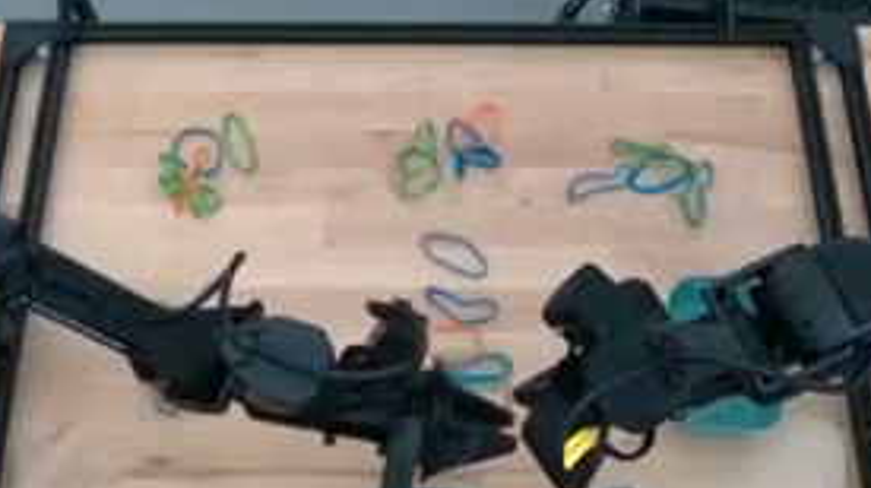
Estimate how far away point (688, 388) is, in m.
0.581
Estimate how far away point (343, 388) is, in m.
0.761
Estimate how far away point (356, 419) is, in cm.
76.3
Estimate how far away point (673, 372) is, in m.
0.587
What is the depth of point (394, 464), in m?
0.698
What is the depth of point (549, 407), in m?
0.678
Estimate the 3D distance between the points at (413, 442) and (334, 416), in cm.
9.0
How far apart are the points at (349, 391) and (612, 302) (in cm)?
21.0
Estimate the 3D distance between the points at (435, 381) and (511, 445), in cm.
8.1
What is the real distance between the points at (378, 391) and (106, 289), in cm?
21.2
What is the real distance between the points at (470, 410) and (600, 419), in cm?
13.0
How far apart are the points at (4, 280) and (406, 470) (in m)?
0.301
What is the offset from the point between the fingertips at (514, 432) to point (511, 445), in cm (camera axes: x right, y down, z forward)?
-0.5, 0.4, -2.3
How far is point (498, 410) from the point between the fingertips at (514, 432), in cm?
2.4
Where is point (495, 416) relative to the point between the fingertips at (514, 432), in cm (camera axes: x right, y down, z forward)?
-1.3, -0.8, 1.8
